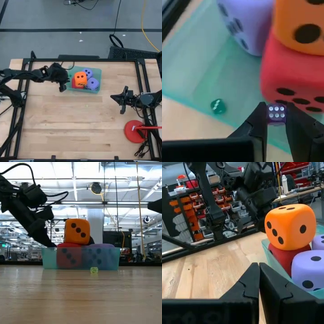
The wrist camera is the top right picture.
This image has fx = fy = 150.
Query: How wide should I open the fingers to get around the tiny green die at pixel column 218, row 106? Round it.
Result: approx. 0.02 m
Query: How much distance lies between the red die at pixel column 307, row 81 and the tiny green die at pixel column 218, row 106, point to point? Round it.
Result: approx. 0.12 m
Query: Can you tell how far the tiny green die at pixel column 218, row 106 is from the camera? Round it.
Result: approx. 0.18 m
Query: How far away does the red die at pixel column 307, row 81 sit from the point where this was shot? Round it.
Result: approx. 0.11 m
